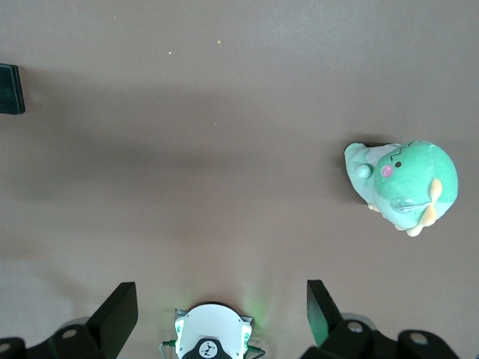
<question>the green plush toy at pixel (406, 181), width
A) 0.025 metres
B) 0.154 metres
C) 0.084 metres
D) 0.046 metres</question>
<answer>B)</answer>
